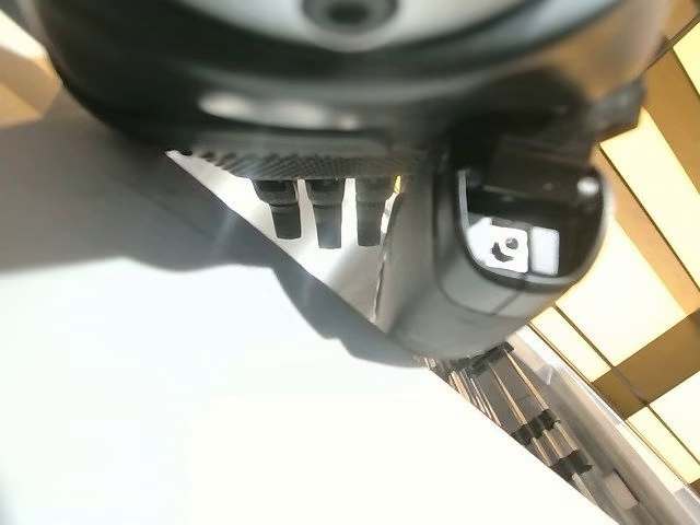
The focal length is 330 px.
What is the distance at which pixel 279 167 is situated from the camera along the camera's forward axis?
73 millimetres

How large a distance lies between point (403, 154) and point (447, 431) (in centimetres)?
6.6

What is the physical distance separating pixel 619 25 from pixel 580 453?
1.401 ft

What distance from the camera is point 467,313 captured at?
0.067 m

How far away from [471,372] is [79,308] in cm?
51.2

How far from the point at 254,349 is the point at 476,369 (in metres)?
0.495

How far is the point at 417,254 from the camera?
0.070m

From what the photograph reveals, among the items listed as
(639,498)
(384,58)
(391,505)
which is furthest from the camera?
(639,498)

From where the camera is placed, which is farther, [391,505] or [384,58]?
[391,505]

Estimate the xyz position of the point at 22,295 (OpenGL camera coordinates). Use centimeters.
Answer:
(-6.3, -0.3, -6.0)

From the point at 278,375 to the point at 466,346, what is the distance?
47 millimetres

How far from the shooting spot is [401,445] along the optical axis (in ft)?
0.249

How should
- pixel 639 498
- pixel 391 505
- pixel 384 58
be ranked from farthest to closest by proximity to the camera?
pixel 639 498 → pixel 391 505 → pixel 384 58

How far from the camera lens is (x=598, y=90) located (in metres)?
0.047

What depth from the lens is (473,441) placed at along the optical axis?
8.4 centimetres

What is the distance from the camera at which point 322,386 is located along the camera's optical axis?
0.079 m

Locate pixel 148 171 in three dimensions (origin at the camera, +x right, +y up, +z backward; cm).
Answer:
(-6.6, 3.3, -10.2)

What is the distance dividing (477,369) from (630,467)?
0.213 meters

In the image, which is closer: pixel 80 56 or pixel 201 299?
pixel 80 56

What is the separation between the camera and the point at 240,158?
67 mm

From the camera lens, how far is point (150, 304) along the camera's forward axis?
72 millimetres

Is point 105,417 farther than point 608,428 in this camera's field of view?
No

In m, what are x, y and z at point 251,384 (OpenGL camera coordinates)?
(-0.024, -0.023, -0.071)
